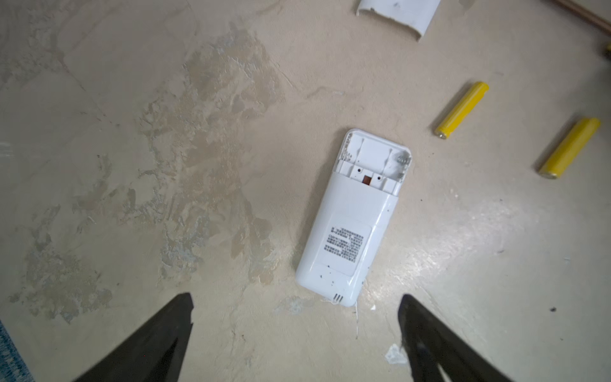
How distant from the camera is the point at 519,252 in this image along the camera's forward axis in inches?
6.44

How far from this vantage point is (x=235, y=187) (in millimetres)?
198

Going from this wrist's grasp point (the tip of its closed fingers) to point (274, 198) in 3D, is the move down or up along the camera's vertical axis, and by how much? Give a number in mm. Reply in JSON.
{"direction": "up", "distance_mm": 39}

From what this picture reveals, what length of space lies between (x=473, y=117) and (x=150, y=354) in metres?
0.231

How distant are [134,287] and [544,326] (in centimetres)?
36.3

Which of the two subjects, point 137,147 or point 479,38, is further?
point 137,147

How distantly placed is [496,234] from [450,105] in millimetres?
100

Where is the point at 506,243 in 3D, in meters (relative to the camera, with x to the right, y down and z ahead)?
(0.165, 0.042, 0.165)

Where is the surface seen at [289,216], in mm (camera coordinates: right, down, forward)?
(-3, 27, 192)

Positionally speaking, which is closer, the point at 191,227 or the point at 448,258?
the point at 448,258

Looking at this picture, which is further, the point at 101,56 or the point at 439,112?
the point at 101,56

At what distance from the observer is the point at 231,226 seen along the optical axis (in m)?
0.201

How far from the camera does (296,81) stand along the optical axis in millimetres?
184

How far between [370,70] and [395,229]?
124 mm

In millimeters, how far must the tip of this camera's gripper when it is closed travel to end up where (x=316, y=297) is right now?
109

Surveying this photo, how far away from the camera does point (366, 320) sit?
0.609 feet

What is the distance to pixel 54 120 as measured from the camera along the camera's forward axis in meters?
0.229

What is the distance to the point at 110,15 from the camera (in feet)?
0.691

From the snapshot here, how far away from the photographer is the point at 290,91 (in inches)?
7.30

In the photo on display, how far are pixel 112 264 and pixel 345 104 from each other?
0.278 m

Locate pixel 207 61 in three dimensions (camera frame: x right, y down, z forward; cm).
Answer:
(-7.8, -10.6, 19.6)

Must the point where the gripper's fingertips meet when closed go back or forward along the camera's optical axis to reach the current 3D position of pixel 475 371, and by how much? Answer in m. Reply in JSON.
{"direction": "back", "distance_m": 0.036}

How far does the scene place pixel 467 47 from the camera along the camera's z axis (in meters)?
0.162

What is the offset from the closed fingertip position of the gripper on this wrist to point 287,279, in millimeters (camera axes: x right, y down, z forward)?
(-5, 30, 101)

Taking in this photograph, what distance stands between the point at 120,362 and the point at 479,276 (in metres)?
0.226
